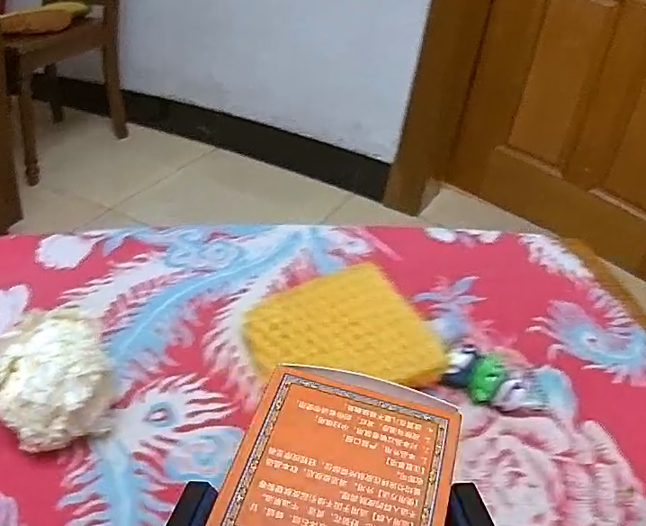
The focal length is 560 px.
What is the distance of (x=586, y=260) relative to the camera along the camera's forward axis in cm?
42.0

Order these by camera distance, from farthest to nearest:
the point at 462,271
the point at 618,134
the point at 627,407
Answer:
the point at 618,134 > the point at 462,271 > the point at 627,407

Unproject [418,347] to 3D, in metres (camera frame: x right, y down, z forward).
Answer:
(0.045, 0.039, 0.257)

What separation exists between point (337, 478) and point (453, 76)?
143.3cm

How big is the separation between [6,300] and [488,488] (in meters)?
0.279

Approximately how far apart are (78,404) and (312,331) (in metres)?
0.116

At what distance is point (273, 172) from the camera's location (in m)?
1.663

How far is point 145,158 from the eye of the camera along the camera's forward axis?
5.472 feet

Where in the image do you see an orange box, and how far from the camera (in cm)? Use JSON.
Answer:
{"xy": [339, 494], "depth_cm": 10.0}

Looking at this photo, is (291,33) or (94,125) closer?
(291,33)

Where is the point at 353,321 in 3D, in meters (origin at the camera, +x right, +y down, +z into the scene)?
(0.014, 0.028, 0.267)

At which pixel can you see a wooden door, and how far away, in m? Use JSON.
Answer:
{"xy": [645, 7], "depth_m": 1.196}

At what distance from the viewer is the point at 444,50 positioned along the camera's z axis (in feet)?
4.268

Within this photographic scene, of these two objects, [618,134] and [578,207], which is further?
[578,207]

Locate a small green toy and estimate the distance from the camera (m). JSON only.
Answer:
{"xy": [483, 376], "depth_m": 0.268}

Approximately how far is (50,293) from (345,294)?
170mm

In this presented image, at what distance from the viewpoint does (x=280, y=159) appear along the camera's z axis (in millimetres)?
1682

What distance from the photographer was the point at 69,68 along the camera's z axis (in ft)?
6.013

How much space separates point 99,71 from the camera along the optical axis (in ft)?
5.875

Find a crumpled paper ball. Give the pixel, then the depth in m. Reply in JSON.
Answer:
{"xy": [47, 381], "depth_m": 0.191}

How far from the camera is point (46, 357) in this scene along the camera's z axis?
19.7 cm
